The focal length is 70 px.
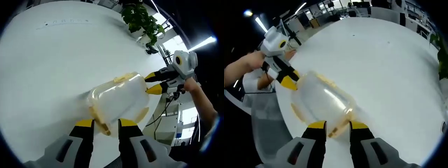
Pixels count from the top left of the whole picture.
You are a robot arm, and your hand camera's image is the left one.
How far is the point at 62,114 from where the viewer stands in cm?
13.3

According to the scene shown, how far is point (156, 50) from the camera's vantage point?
1.978 feet

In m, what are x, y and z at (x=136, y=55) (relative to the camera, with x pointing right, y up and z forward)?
(0.158, 0.174, 0.397)

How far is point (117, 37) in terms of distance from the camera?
0.345 m

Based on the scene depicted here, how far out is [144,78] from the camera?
0.758 feet

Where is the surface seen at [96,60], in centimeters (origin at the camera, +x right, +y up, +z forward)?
(-4.2, 8.0, 22.8)

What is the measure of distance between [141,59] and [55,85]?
460 millimetres

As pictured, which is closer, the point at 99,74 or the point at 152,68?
the point at 99,74

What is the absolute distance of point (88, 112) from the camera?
17.0 centimetres

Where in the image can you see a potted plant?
(140,17)

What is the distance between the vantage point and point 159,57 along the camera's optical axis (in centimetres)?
89.1

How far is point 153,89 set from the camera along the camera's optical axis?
0.185 m

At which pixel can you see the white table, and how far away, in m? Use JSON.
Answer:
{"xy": [52, 63], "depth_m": 0.147}

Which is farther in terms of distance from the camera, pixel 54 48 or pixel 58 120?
pixel 54 48

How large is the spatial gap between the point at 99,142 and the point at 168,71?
305mm

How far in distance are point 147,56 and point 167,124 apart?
255.6 centimetres

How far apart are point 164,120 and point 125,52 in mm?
2888

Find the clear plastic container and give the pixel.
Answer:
(119, 99)

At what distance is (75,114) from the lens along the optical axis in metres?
0.151
